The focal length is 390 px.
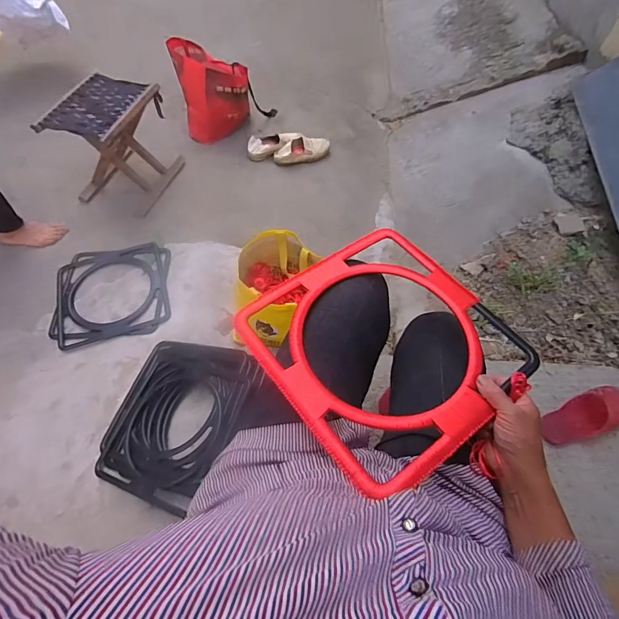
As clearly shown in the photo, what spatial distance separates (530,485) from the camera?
44.7cm

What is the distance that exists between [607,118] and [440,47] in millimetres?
918

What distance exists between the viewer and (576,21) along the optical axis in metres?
1.43

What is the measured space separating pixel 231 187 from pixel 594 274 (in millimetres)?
1182

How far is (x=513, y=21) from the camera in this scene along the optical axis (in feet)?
5.46

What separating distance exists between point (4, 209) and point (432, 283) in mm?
1300

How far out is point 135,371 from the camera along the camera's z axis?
107.6cm

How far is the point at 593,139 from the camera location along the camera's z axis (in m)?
1.18

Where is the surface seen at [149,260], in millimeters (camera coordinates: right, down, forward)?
(-519, -159, 1263)

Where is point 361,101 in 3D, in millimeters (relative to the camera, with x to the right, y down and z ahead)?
(231, -916, 1717)

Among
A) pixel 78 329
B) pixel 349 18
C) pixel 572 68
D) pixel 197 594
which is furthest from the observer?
pixel 349 18

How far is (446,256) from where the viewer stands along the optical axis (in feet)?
4.20

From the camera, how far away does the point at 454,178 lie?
4.555 feet

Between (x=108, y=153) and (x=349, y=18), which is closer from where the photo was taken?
(x=108, y=153)

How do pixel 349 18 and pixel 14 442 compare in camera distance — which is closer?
pixel 14 442

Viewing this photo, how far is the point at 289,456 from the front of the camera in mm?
483

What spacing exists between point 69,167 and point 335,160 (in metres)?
0.98

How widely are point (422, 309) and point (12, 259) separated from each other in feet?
4.26

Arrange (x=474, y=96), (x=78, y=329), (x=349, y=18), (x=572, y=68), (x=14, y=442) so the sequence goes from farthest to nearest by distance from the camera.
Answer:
(x=349, y=18) → (x=474, y=96) → (x=572, y=68) → (x=78, y=329) → (x=14, y=442)

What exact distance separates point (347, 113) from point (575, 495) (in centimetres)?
154.1

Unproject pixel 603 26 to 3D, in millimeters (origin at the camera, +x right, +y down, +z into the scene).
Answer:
(978, -940, 1293)

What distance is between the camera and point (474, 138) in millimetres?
1445

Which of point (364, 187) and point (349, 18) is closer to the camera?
point (364, 187)
